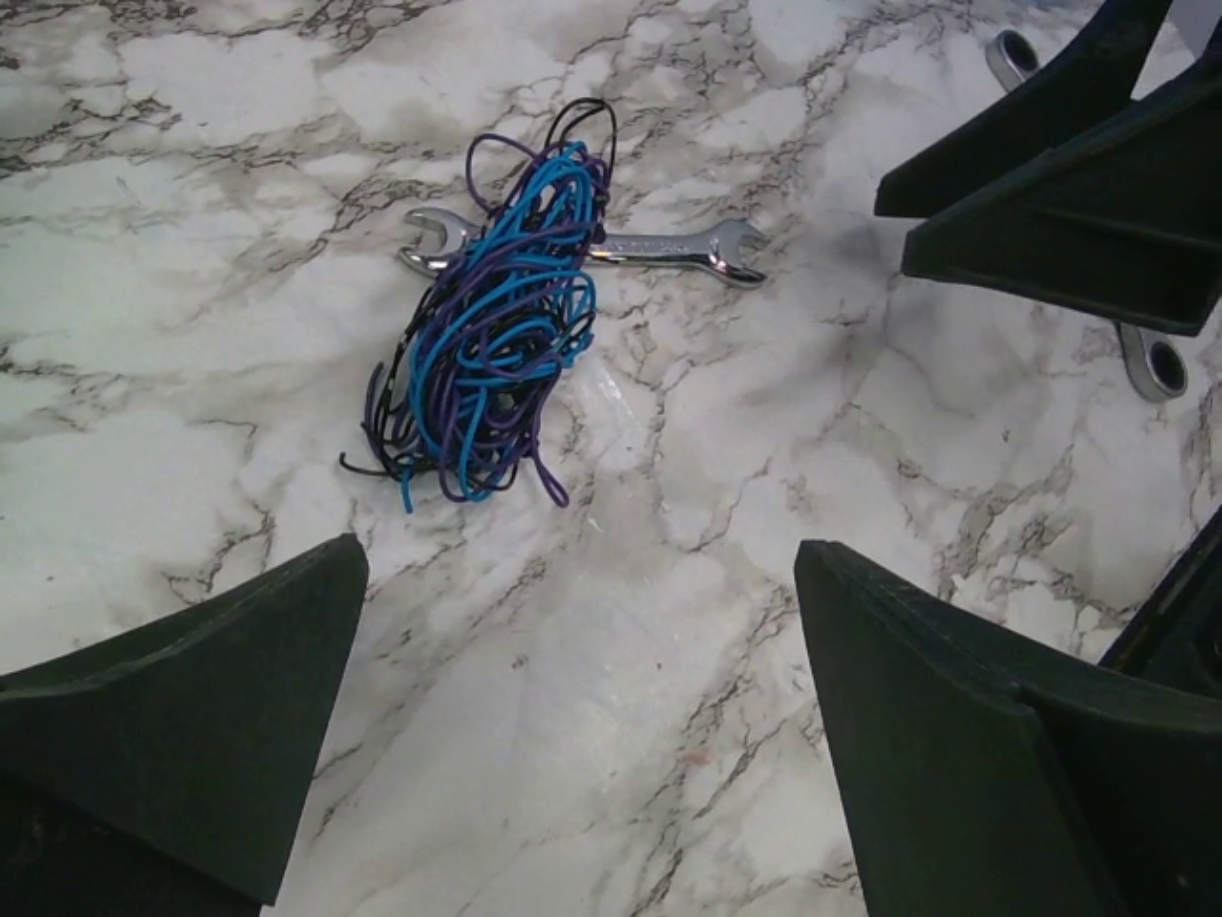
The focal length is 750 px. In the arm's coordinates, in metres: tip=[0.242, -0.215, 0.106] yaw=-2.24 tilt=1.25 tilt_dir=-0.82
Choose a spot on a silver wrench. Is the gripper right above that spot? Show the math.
Silver wrench: pixel (659, 247)
Where the gripper would land: (476, 621)
Gap right in the picture ≈ 0.061 m
Gap up in the picture ≈ 0.147 m
Picture right, in the arm's axes = (cos(yaw), sin(yaw)) = (cos(-2.24), sin(-2.24)) = (-0.620, -0.784)
Picture up, in the arm's axes = (-sin(yaw), cos(yaw)) = (0.784, -0.620)
Move = gap right × picture right + gap up × picture up = 0.061 × (-0.620, -0.784) + 0.147 × (0.784, -0.620) = (0.077, -0.139) m
New position = tip + move = (0.242, -0.215) + (0.077, -0.139) = (0.319, -0.354) m
Distance to move = √(0.077² + (-0.139)²) = 0.159 m
Lined up (within 0.02 m)? 0.159 ≥ 0.02, so no
